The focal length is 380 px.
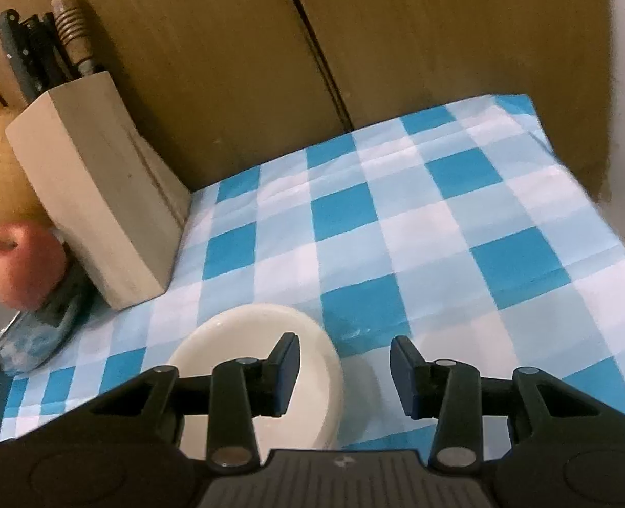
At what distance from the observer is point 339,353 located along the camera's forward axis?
0.795 ft

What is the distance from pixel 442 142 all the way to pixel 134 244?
307mm

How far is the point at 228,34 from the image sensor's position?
0.343 metres

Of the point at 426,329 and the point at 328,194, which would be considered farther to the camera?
the point at 328,194

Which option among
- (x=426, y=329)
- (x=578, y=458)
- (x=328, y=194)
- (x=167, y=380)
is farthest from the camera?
(x=328, y=194)

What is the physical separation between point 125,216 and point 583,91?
0.552m

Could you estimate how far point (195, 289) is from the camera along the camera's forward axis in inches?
13.40

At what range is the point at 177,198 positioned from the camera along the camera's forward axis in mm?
424

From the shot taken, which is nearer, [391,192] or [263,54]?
[391,192]

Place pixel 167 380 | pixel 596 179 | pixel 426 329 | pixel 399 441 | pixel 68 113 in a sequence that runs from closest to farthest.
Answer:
pixel 167 380
pixel 399 441
pixel 426 329
pixel 68 113
pixel 596 179

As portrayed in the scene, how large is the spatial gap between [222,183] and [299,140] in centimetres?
10.7

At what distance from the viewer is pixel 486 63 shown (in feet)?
1.186

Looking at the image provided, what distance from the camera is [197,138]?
16.74 inches

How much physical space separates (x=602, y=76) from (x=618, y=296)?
0.365 meters

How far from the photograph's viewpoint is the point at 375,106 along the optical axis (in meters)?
0.405

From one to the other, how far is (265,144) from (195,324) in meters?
0.231

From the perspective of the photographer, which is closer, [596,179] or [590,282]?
[590,282]

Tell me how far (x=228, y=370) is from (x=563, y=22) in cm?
48.3

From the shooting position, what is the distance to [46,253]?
27.7 centimetres

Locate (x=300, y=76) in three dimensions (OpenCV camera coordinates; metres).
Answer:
(-0.015, -0.190, 0.381)

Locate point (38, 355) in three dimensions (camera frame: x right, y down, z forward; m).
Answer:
(-0.310, 0.111, 0.339)

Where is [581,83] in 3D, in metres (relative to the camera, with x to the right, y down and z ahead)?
(0.339, -0.222, 0.367)

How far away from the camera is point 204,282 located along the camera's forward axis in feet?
1.124
